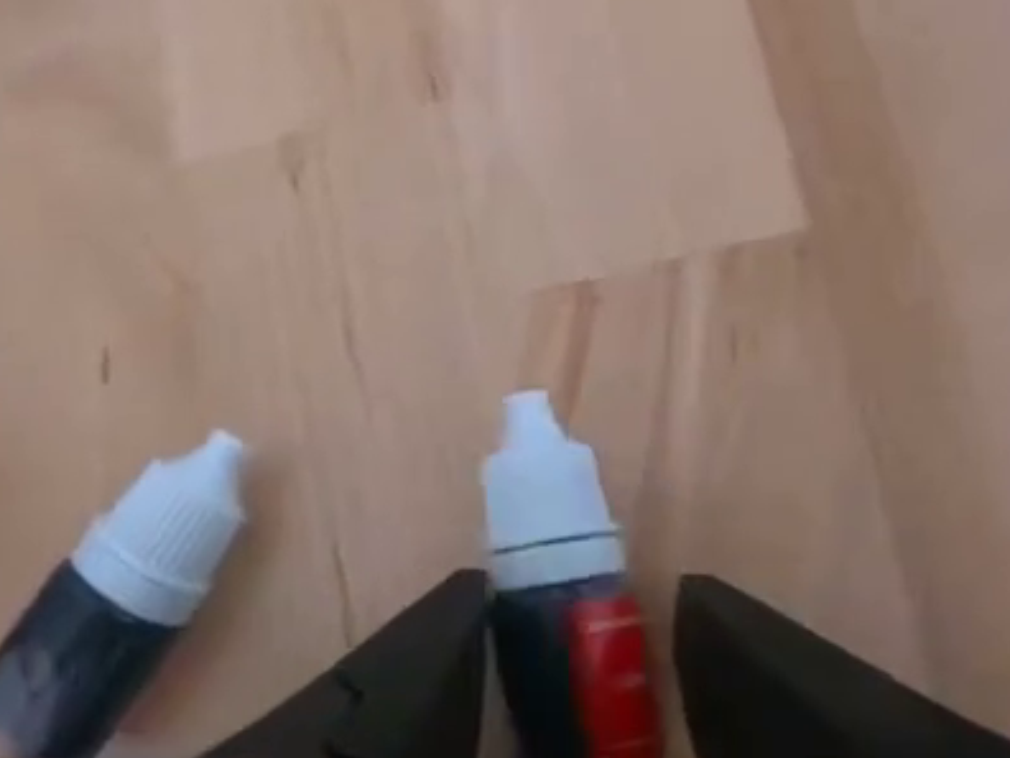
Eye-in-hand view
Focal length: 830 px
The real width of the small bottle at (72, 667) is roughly 16 millimeters.
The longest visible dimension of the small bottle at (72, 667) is 47 millimeters.
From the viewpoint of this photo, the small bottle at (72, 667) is 102 millimeters away.
